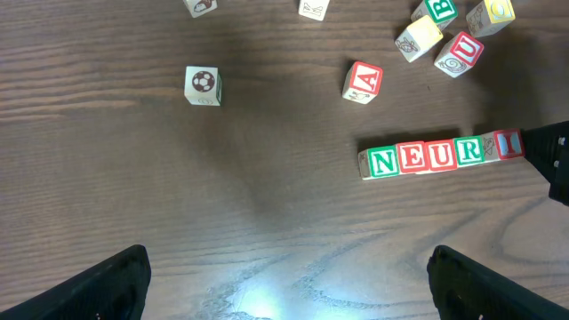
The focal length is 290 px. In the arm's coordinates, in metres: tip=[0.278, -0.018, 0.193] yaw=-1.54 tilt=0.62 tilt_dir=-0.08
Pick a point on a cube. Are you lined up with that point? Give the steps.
Cube: pixel (202, 90)
Where the gripper would land, going straight down: (268, 223)
Error right in the picture: about -0.067 m
Error up in the picture: about 0.127 m
Picture right, in the arm's axes = (cos(yaw), sin(yaw)) = (cos(-1.54), sin(-1.54)) = (0.031, -1.000)
Picture up, in the arm's axes = (-sin(yaw), cos(yaw)) = (1.000, 0.031)
Move = error right * picture right + error up * picture up = -0.067 * (0.031, -1.000) + 0.127 * (1.000, 0.031) = (0.125, 0.071) m
Goal = tip + move = (0.278, -0.018) + (0.125, 0.071) = (0.403, 0.053) m
Distance to move = sqrt(0.125^2 + 0.071^2) = 0.144 m
Lined up (within 0.02 m)? 0.144 >= 0.02, so no
